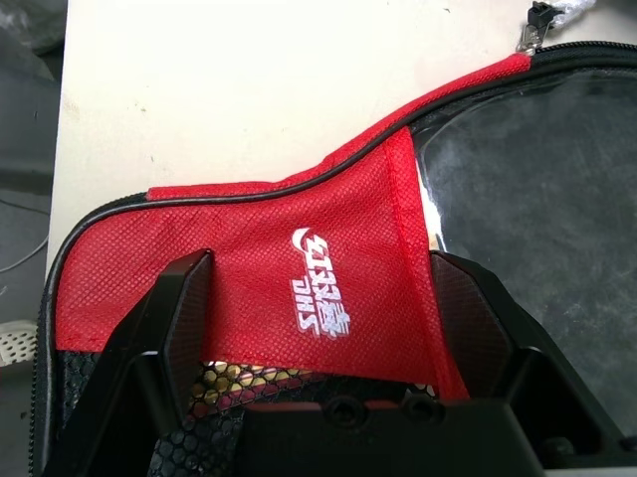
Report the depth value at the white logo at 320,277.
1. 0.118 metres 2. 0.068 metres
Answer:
1. 0.118 metres
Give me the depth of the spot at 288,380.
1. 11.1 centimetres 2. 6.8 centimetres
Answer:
1. 11.1 centimetres
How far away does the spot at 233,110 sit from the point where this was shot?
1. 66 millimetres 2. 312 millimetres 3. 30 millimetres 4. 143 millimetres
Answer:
4. 143 millimetres
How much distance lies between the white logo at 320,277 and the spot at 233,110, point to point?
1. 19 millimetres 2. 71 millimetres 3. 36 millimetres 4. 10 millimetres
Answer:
2. 71 millimetres
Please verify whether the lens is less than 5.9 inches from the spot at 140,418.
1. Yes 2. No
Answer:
1. Yes
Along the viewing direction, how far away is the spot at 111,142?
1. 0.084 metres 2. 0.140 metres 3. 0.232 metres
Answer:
2. 0.140 metres
